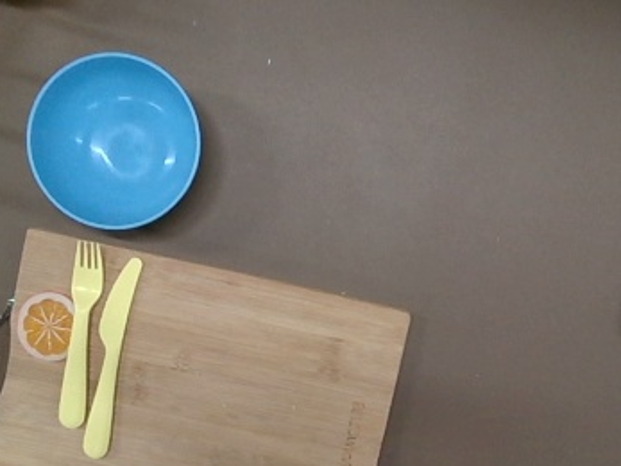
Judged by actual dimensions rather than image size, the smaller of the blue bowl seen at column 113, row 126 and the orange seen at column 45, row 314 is the orange.
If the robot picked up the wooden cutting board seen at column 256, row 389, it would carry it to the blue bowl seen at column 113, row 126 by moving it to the left in the frame.
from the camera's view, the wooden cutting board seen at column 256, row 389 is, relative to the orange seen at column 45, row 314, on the right.
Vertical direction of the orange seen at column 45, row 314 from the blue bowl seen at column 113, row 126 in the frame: down
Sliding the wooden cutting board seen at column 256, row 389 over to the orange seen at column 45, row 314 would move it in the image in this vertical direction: up.
